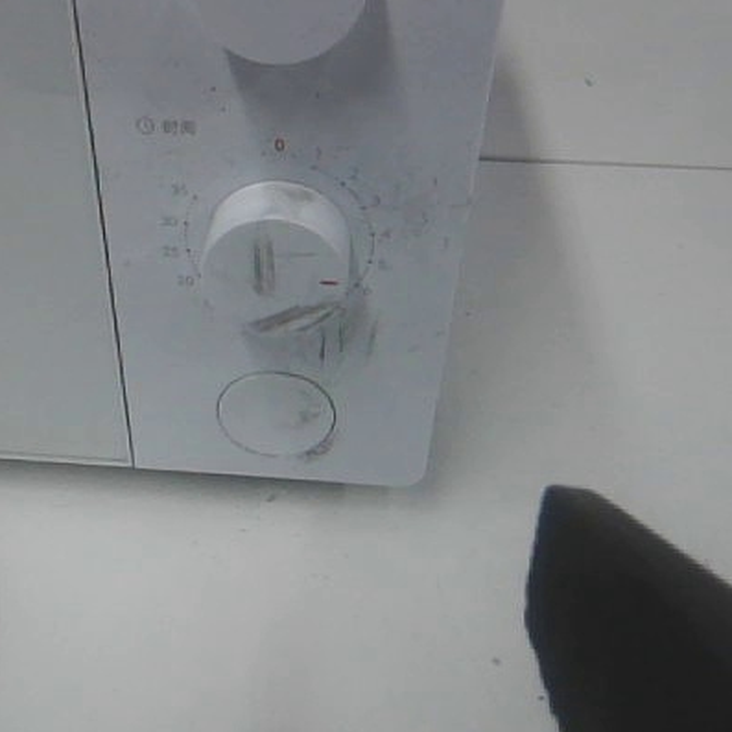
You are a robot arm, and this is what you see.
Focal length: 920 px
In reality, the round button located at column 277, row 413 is 3.5 cm wide.
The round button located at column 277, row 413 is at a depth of 27.6 cm.
